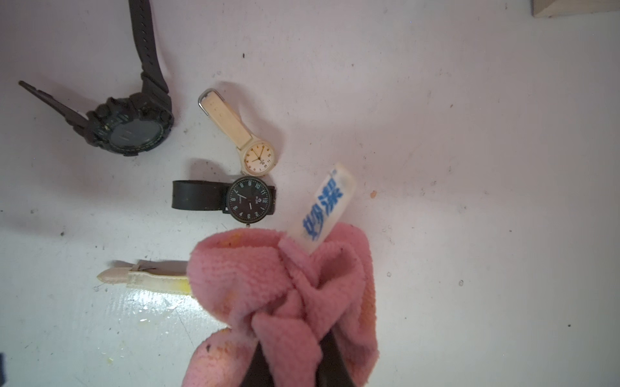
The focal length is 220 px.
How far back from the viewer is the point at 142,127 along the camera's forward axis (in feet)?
0.544

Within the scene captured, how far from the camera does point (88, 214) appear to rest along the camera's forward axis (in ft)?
0.638

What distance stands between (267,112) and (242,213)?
0.091m

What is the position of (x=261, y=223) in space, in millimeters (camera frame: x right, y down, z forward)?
(-36, 26, 207)

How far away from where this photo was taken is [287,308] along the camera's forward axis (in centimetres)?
7.2

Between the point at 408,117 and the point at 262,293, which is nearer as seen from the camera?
the point at 262,293

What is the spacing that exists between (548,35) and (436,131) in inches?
5.96

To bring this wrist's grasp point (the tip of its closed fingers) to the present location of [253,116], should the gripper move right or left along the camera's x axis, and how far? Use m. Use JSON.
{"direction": "left", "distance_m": 0.044}

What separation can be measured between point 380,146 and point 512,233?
0.164 m

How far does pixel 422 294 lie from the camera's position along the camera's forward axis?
0.220 metres

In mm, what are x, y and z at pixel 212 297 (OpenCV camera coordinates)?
(-33, 37, 82)

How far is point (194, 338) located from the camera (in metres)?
0.204

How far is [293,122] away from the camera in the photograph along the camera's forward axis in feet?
0.679

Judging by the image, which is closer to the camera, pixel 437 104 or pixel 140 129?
pixel 140 129

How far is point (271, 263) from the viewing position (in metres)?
0.079

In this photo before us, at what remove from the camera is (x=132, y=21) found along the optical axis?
0.183 m

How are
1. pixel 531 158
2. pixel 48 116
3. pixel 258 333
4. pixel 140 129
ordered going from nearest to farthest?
pixel 258 333, pixel 140 129, pixel 48 116, pixel 531 158

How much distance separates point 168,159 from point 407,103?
234 mm

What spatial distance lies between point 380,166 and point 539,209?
17.7 centimetres

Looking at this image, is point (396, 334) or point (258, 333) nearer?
point (258, 333)

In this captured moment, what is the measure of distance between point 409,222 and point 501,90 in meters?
0.158

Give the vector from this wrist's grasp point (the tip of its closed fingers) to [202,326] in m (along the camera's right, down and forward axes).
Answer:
(-0.091, 0.067, 0.109)

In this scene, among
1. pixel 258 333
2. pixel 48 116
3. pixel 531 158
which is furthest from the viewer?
pixel 531 158

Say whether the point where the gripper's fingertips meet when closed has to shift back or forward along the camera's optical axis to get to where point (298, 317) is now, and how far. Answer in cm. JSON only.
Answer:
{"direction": "back", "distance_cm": 2.4}

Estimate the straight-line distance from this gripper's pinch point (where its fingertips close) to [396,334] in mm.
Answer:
177

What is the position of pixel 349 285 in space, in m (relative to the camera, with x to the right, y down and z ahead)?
(0.018, 0.032, 0.080)

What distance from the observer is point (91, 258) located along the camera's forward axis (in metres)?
0.196
